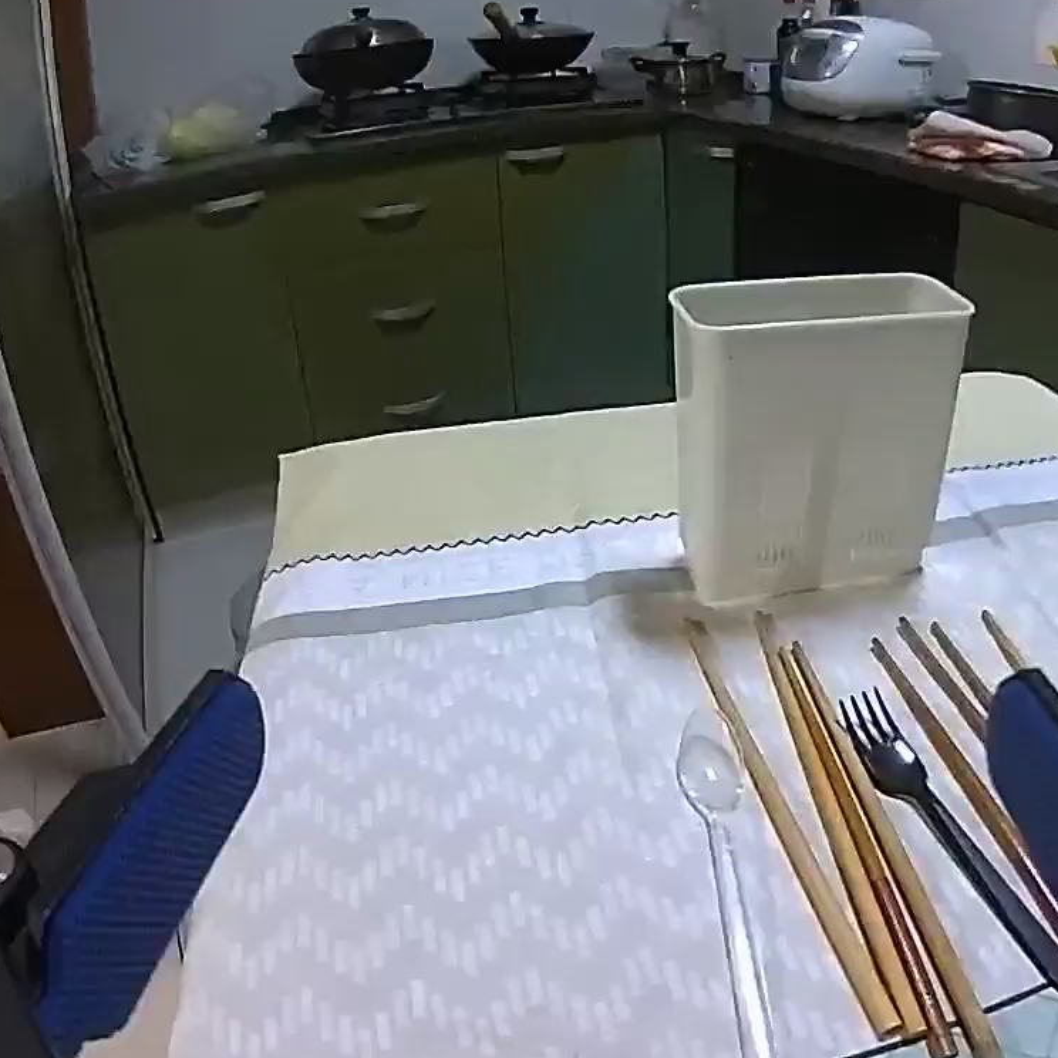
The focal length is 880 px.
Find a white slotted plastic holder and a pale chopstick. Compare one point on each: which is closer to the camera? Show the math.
White slotted plastic holder: at (816, 391), depth ~ 40.2 cm
Pale chopstick: at (841, 936), depth ~ 27.7 cm
Comparison: 27.7 < 40.2
Closer: pale chopstick
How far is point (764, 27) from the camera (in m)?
2.17
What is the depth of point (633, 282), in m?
2.05
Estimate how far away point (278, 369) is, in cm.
175.4
